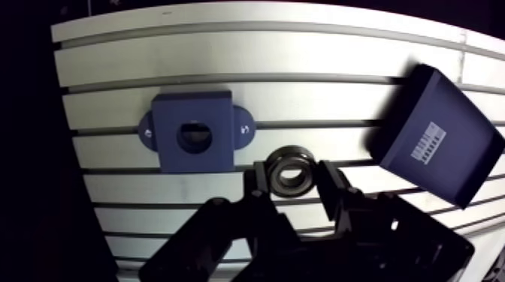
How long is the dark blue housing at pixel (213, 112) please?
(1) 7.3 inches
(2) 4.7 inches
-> (2) 4.7 inches
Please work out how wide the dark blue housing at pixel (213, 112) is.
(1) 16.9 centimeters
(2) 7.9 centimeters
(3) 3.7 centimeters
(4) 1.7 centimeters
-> (2) 7.9 centimeters
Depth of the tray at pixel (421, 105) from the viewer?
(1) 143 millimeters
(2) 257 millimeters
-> (2) 257 millimeters
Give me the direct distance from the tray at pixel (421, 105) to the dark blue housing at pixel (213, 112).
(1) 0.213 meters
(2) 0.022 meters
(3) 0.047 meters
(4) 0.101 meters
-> (1) 0.213 meters
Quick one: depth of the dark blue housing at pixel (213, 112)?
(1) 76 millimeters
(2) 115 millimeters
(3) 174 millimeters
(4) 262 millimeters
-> (4) 262 millimeters
